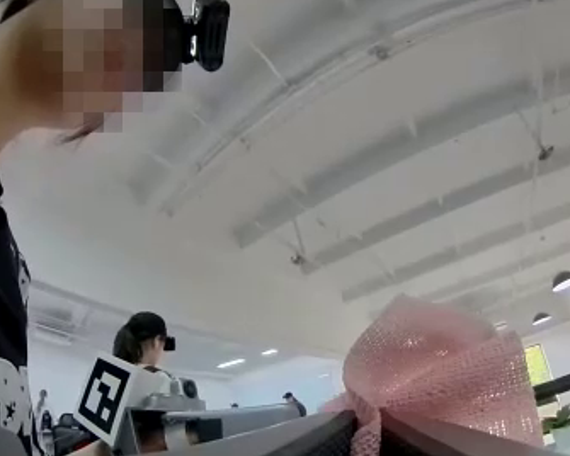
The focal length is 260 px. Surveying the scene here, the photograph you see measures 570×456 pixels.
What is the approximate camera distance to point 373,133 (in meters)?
2.614

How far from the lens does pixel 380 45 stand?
71.38 inches

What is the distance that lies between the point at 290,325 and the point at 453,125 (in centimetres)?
382.9

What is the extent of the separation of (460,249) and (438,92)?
3.237 m

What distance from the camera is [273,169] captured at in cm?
292.8

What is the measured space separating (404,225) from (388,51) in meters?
2.532

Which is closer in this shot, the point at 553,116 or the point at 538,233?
the point at 553,116

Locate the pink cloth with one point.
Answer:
(422,390)

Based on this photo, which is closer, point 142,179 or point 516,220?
point 142,179

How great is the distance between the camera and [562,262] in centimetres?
363.1

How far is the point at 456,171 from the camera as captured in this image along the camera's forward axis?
295.5cm

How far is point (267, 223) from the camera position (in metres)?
3.541

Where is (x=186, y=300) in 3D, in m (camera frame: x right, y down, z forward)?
(-1.255, 0.851, 3.188)

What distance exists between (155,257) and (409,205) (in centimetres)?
341.3

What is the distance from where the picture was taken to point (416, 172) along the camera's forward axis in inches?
118.66

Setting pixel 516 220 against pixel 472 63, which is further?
pixel 516 220

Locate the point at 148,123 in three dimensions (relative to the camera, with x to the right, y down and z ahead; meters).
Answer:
(-1.254, -0.960, 2.342)

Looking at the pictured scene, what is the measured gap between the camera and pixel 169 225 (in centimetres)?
333.1
